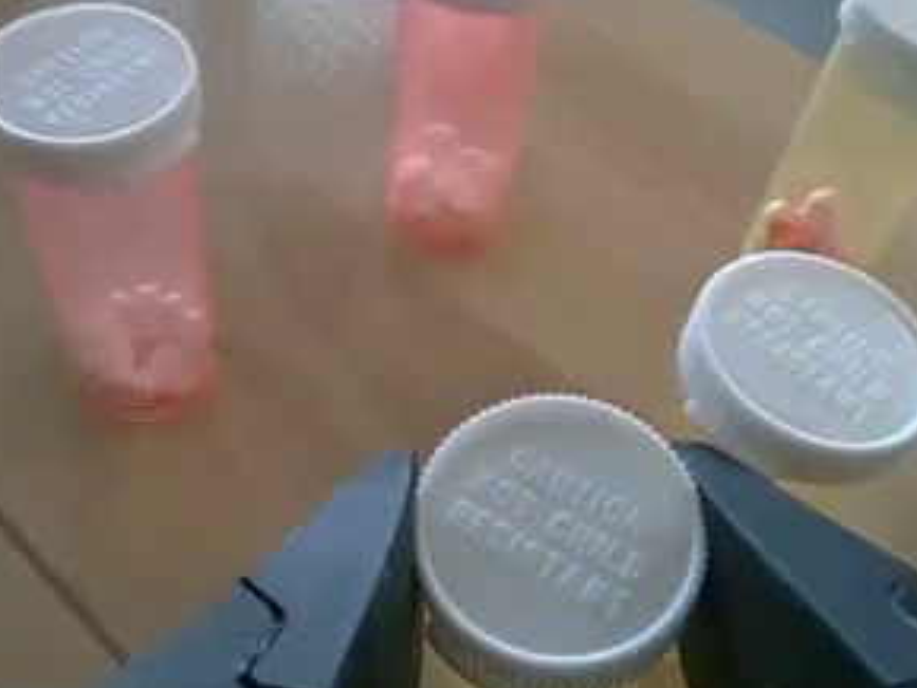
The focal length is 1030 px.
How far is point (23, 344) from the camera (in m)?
0.170
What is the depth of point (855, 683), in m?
0.063
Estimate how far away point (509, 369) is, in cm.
17.9
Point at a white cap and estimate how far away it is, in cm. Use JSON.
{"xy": [560, 597], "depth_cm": 8.5}
